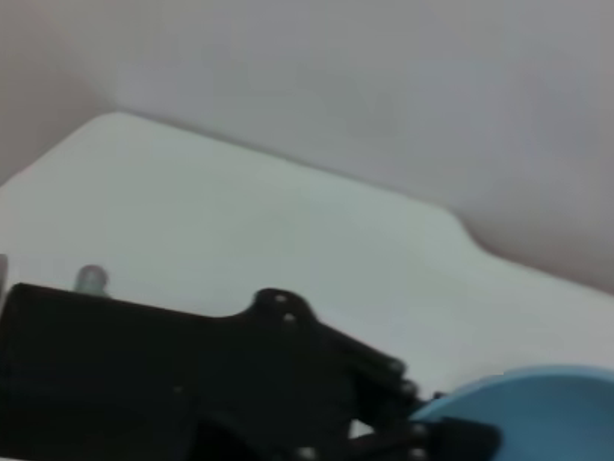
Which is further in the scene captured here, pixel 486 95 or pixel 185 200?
pixel 185 200

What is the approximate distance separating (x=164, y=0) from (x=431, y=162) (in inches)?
8.05

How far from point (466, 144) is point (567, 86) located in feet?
0.285

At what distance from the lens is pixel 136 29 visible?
2.095 feet

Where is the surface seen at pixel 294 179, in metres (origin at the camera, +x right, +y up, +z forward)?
(-0.009, 0.036, 0.631)

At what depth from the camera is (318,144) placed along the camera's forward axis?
600 millimetres

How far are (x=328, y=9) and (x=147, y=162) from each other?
0.247 m

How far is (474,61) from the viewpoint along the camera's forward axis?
452mm

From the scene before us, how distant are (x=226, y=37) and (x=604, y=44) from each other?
259 mm

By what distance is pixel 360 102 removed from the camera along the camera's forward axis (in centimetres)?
53.8

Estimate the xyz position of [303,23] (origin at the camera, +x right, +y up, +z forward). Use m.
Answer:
(-0.002, 0.117, 0.519)

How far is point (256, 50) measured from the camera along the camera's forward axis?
0.567m

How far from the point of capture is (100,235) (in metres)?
0.639

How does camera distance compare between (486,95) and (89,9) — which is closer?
(486,95)

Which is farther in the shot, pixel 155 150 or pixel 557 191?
pixel 155 150

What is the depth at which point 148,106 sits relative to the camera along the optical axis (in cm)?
71.4

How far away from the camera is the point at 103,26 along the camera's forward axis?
0.663 meters

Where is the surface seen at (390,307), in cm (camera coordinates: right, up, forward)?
(4.8, -4.4, 51.7)

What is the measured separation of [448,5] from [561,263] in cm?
17.4

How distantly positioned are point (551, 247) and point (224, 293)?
0.196m

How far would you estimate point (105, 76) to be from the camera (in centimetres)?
71.5
